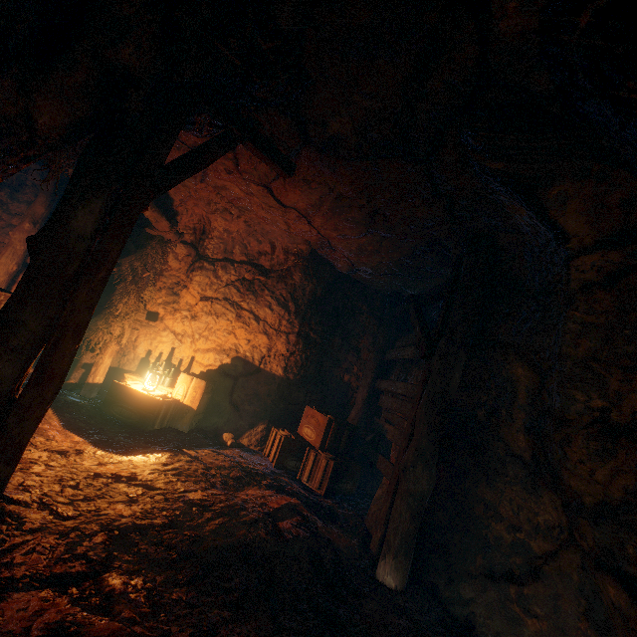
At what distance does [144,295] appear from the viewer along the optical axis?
22.9ft

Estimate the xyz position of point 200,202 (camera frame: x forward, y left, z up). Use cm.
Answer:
(651, 241, 237)

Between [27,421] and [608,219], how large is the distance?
16.2ft

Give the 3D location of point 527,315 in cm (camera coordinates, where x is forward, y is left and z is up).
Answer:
(386, -253, 4)

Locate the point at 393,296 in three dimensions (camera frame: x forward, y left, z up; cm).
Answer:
(782, -185, 55)

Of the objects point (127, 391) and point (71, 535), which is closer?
point (71, 535)

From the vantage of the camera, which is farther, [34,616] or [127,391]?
[127,391]

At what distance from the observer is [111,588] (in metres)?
2.38

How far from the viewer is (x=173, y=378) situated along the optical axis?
7.61 m

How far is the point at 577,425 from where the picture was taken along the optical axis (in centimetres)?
263

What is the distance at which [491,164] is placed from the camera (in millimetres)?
3068

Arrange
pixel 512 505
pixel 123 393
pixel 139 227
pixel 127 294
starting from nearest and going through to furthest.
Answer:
pixel 512 505 → pixel 123 393 → pixel 127 294 → pixel 139 227

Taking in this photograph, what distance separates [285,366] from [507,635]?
541cm

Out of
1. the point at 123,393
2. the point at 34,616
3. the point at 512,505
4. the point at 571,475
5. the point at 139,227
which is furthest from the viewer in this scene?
the point at 139,227

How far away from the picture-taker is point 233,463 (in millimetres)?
5242

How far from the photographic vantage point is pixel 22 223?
6.78 m

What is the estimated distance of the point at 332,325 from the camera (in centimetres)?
794

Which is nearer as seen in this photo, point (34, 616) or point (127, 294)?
point (34, 616)

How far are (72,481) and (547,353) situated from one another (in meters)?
5.23

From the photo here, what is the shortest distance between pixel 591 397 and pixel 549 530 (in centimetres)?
143

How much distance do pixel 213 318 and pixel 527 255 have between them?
6289 millimetres

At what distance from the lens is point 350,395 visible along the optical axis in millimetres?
7719

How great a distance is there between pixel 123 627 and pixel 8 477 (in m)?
1.39
